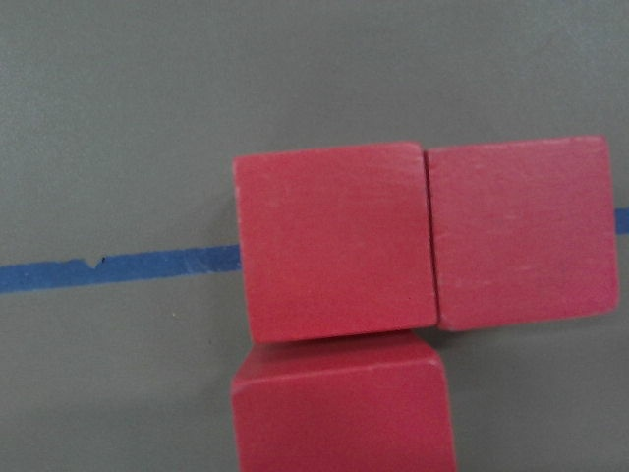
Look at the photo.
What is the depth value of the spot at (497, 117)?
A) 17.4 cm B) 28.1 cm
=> A)
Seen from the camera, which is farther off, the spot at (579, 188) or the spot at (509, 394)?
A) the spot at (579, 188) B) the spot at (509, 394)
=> B)
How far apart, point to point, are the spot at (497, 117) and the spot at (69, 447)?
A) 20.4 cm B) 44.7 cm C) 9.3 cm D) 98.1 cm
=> A)
